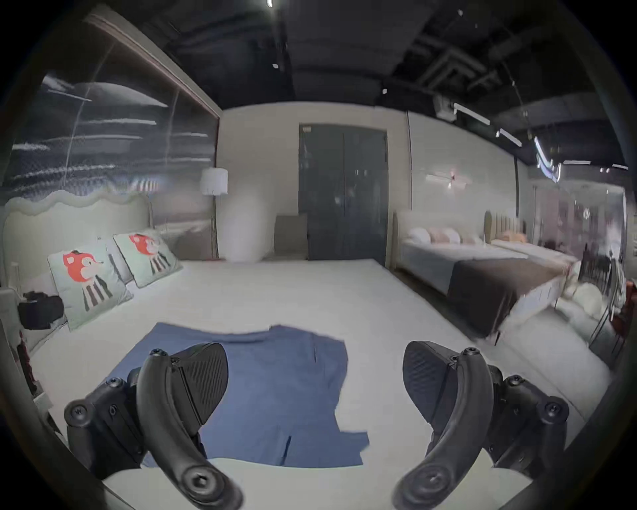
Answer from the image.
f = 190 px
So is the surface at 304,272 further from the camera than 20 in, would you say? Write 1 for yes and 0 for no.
1
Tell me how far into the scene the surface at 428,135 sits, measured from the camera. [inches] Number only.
102.0
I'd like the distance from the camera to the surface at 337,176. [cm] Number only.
274.4
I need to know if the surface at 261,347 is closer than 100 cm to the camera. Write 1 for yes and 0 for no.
1
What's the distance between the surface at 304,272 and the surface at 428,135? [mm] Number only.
3425
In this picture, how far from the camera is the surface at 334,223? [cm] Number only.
290.8
